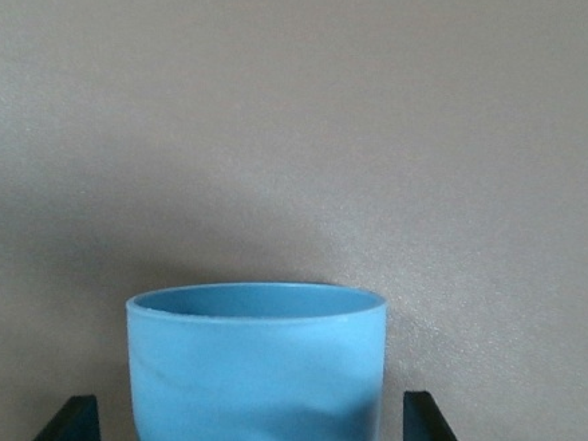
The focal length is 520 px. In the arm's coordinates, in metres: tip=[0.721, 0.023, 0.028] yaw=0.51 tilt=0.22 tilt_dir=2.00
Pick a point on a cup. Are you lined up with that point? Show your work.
Cup: pixel (255, 377)
Where the gripper would land: (253, 410)
Gap right in the picture ~ 0.003 m
Gap up in the picture ~ 0.017 m
Picture right, in the arm's axes = (cos(yaw), sin(yaw)) = (cos(0.51), sin(0.51)) = (0.873, 0.488)
Picture up, in the arm's axes = (-sin(yaw), cos(yaw)) = (-0.488, 0.873)
Move = gap right * picture right + gap up * picture up = 0.003 * (0.873, 0.488) + 0.017 * (-0.488, 0.873) = (-0.006, 0.016) m
Goal = tip + move = (0.721, 0.023) + (-0.006, 0.016) = (0.715, 0.039) m
Length of the move = sqrt((-0.006)**2 + 0.016**2) = 0.017 m
Lined up (within 0.02 m)? 0.017 < 0.02, so yes
